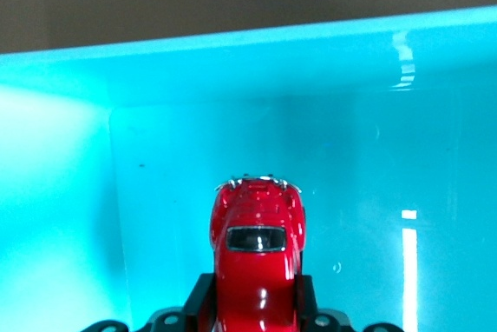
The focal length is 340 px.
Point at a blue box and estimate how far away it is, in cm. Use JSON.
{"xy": [409, 123], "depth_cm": 19.5}
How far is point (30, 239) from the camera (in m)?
0.174
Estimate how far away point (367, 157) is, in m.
0.203
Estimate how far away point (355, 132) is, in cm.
20.1
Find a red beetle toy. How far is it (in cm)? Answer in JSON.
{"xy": [257, 222], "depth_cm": 14.4}
